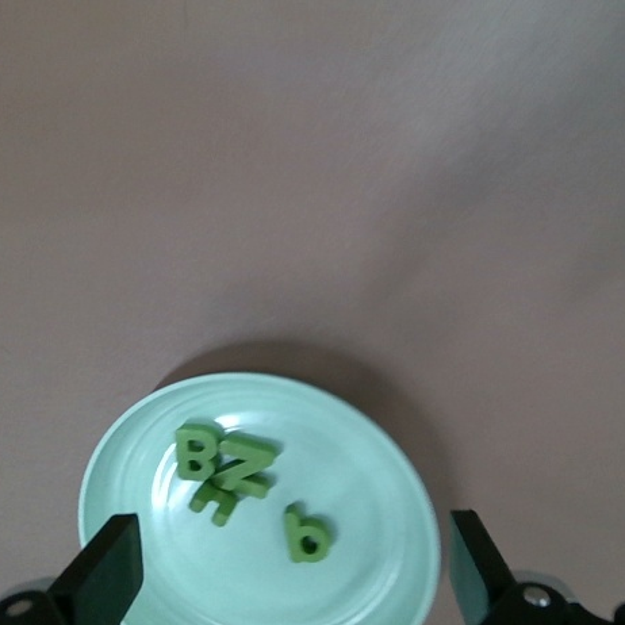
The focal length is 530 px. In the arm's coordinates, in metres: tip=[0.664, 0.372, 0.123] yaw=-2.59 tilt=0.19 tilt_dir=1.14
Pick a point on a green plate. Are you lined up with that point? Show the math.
Green plate: pixel (223, 587)
Spot straight below the gripper: (337, 404)
Error right in the image ≈ -0.074 m
Error up in the image ≈ -0.127 m
Image right, in the arm's axes = (cos(yaw), sin(yaw)) = (cos(-2.59), sin(-2.59)) = (-0.852, -0.524)
Image up, in the arm's axes = (-sin(yaw), cos(yaw)) = (0.524, -0.852)
Move = error right · image right + error up · image up = -0.074 · (-0.852, -0.524) + (-0.127) · (0.524, -0.852) = (-0.004, 0.147) m
New position = tip + move = (0.664, 0.372) + (-0.004, 0.147) = (0.660, 0.519) m
Length of the move = √((-0.004)² + 0.147²) = 0.147 m
Lined up (within 0.02 m)? 0.147 ≥ 0.02, so no
